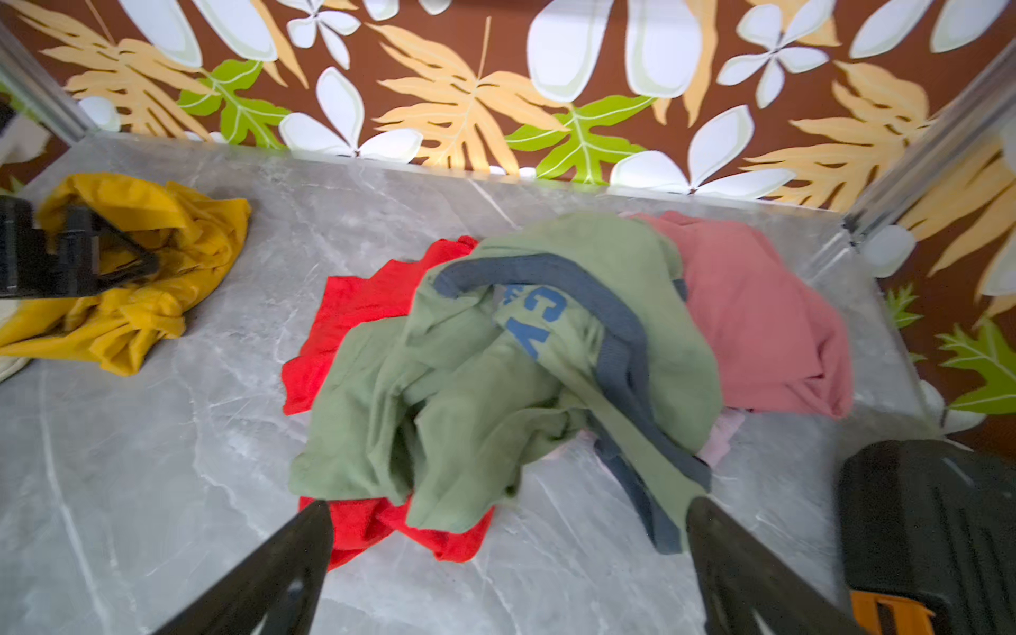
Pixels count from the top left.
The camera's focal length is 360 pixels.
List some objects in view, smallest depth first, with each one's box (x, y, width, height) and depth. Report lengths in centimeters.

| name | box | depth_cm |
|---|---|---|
| pink cloth | [635, 212, 218, 207] | 30.7 |
| pink cloth | [697, 408, 49, 60] | 32.0 |
| red cloth | [282, 237, 212, 333] | 36.7 |

